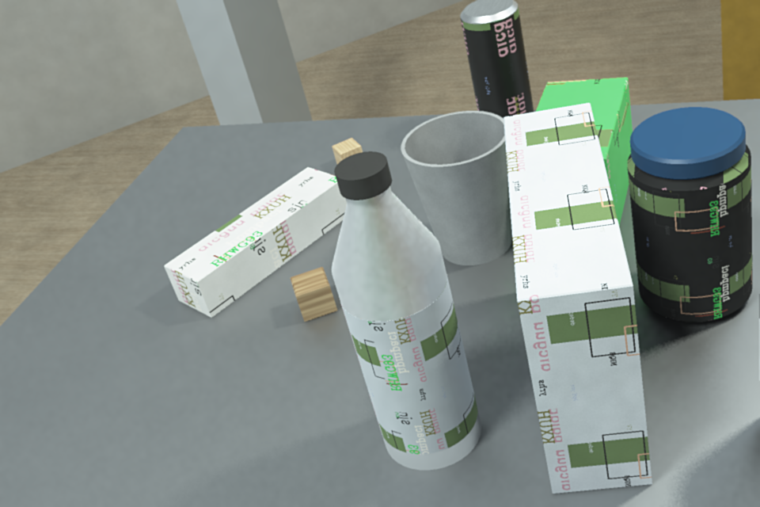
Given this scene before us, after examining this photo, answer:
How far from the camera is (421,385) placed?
0.585 m

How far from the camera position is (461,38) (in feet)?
11.135

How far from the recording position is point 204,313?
0.823 meters

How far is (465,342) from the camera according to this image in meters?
0.720

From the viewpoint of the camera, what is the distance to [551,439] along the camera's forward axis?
56.1 cm

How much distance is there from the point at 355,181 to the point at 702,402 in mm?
274

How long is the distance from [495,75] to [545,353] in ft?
1.413

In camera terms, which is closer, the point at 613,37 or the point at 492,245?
the point at 492,245

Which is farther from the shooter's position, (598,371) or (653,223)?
(653,223)

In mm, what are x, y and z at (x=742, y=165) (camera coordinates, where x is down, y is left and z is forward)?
(-56, -231, 621)

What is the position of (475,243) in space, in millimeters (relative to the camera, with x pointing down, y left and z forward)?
(-8, -76, 780)

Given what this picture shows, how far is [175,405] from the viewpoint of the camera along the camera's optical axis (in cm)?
73.5

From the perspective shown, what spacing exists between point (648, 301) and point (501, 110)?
11.40 inches

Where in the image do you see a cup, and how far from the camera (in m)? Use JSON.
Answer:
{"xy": [463, 188], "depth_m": 0.743}

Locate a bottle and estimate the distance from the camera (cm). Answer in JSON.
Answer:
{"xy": [402, 321], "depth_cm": 55.7}

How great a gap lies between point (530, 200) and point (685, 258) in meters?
0.137

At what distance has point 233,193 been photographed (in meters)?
0.988

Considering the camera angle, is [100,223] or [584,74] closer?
[100,223]

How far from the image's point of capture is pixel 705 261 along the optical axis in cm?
64.5
